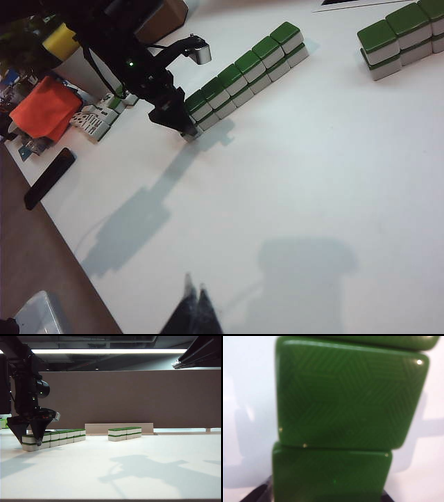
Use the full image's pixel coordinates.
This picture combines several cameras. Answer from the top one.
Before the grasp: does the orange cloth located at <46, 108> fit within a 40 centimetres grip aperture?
Yes
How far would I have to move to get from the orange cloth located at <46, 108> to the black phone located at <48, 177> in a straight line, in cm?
Approximately 22.1 centimetres
